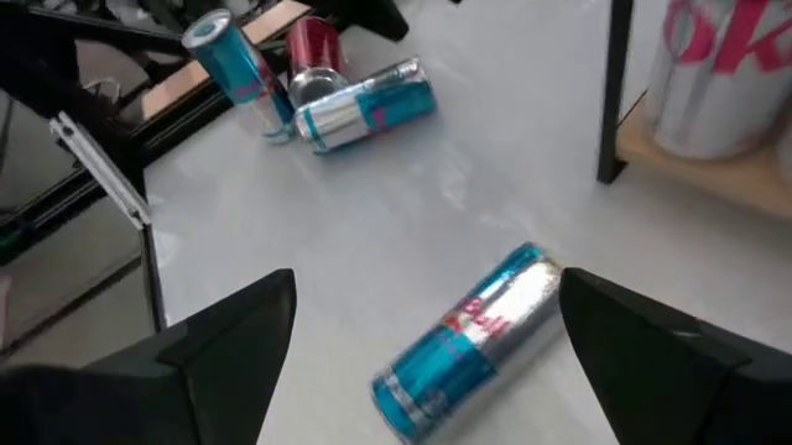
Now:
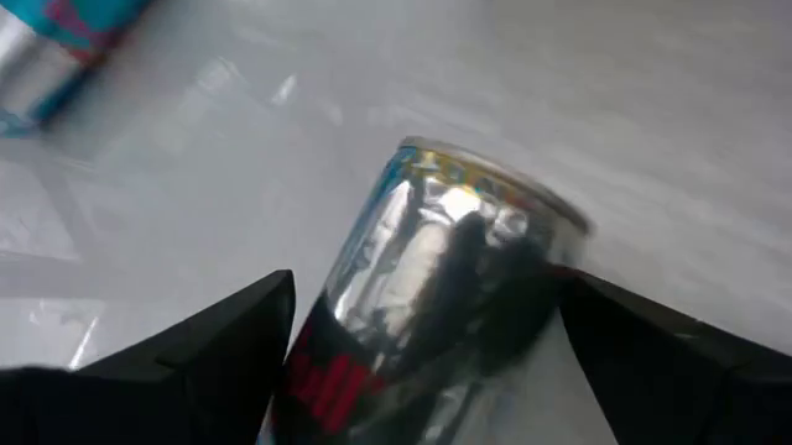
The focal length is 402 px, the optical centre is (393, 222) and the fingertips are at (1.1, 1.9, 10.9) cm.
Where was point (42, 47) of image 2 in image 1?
[359, 122]
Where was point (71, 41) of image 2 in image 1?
[371, 124]
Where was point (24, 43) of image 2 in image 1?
[354, 118]
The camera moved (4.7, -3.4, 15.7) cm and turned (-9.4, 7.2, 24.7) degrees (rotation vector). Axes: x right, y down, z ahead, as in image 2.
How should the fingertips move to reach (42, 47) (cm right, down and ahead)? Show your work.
In image 1: (359, 122)
Lens distortion: small
With the camera's turn undone = (359, 122) rotated by (9.4, -7.2, -24.7) degrees = (249, 84)
Parallax in x = 249 − 42 = 207 px
Pixels from centre = 249 − 393 = -144 px
Depth = (focal length × move right − pixels from centre × move ahead) ÷ parallax = (402 × 4.7 − (-144) × 15.7) ÷ 207 = (1889.4 − (-2260.8)) ÷ 207 = 4150.2 ÷ 207 = 20.0 cm
Right of the camera ≈ -17.7 cm
Down from the camera ≈ -8.8 cm
From the fingertips = (right, down, depth) − fingertips = (-17.7, -8.8, 20.0) − (1.1, 1.9, 10.9) = (-18.8, -10.7, 9.1) cm
Would closing now pinch that exact spot? no
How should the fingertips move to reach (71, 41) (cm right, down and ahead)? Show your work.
In image 1: (371, 124)
Lens distortion: small
With the camera's turn undone = (371, 124) rotated by (9.4, -7.2, -24.7) degrees = (262, 81)
Parallax in x = 262 − 71 = 191 px
Pixels from centre = 262 − 393 = -131 px
Depth = (focal length × move right − pixels from centre × move ahead) ÷ parallax = (402 × 4.7 − (-131) × 15.7) ÷ 191 = (1889.4 − (-2056.7)) ÷ 191 = 3946.1 ÷ 191 = 20.7 cm
Right of the camera ≈ -16.8 cm
Down from the camera ≈ -9.5 cm
From the fingertips = (right, down, depth) − fingertips = (-16.8, -9.5, 20.7) − (1.1, 1.9, 10.9) = (-17.9, -11.4, 9.8) cm
Would closing now pinch that exact spot? no
